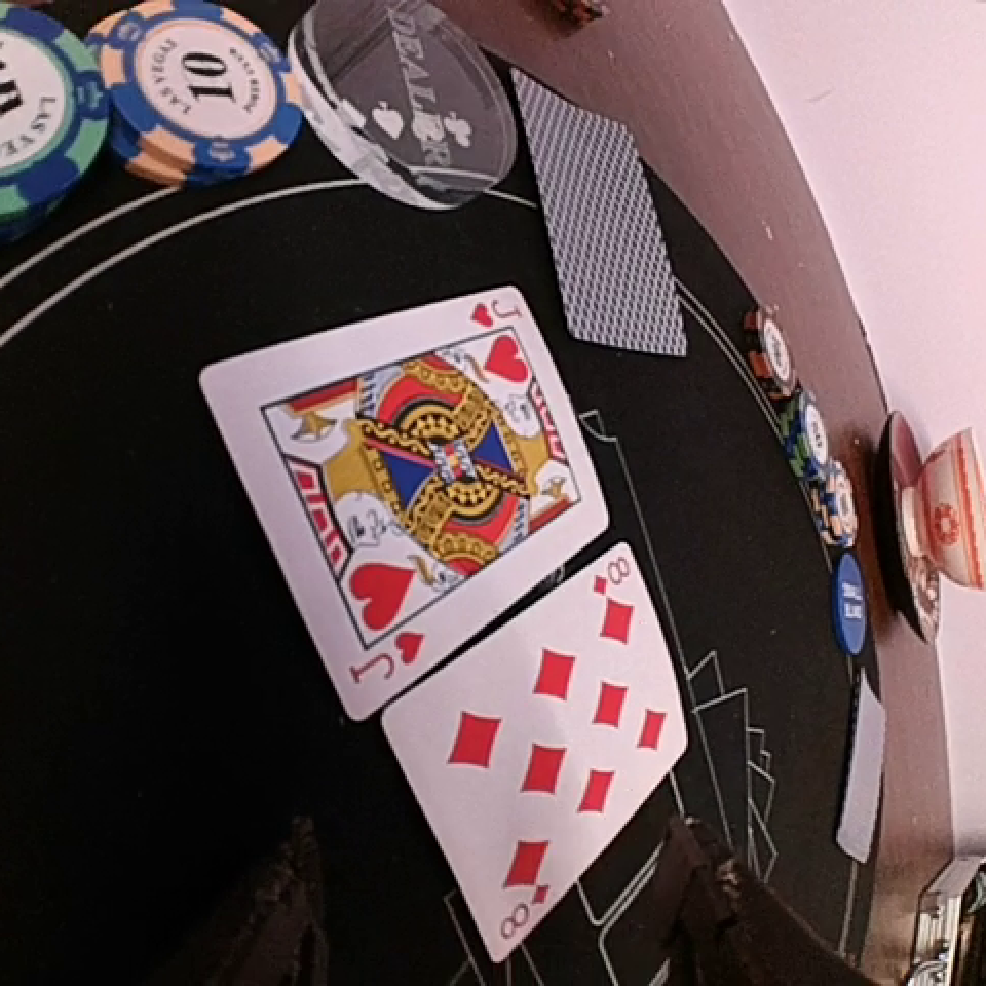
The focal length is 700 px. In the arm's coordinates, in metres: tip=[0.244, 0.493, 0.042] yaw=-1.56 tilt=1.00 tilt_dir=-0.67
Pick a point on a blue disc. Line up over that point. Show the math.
Blue disc: at (851, 594)
Going straight down, the gripper lands at: (397, 836)
Error right in the image ≈ 0.261 m
Error up in the image ≈ 0.062 m
Image right, in the arm's axes = (cos(yaw), sin(yaw)) = (cos(-1.56), sin(-1.56)) = (0.011, -1.000)
Image up, in the arm's axes = (-sin(yaw), cos(yaw)) = (1.000, 0.011)
Move = error right × image right + error up × image up = 0.261 × (0.011, -1.000) + 0.062 × (1.000, 0.011) = (0.065, -0.260) m
New position = tip + move = (0.244, 0.493) + (0.065, -0.260) = (0.309, 0.233) m
Length of the move = √(0.065² + (-0.260)²) = 0.268 m
Lined up to begin with (within 0.02 m)? 0.268 ≥ 0.02, so no
